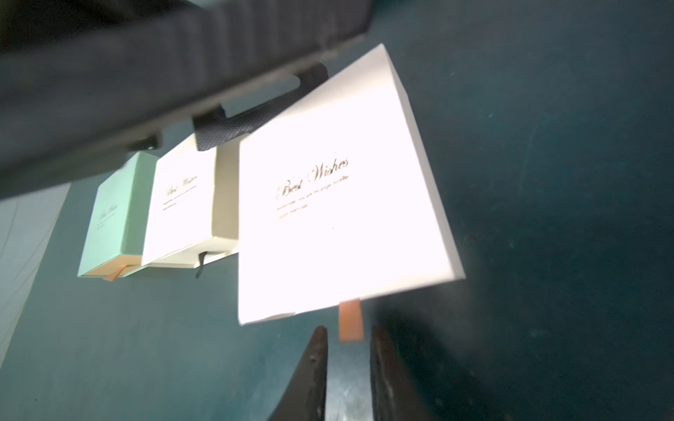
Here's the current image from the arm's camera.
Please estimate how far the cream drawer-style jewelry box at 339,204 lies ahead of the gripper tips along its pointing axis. Approx. 2.3 centimeters
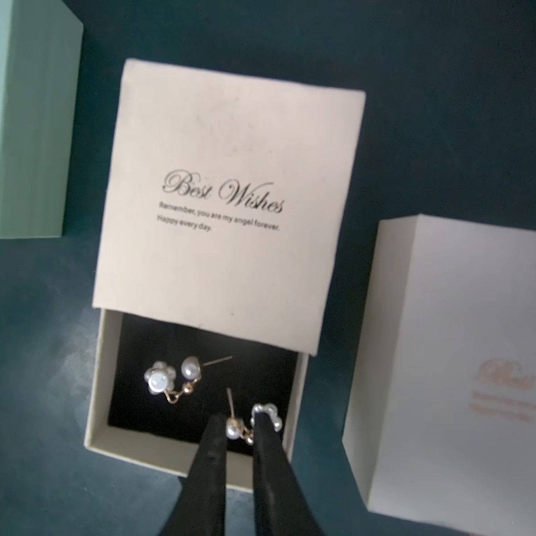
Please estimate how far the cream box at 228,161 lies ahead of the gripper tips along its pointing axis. Approx. 4.5 centimeters
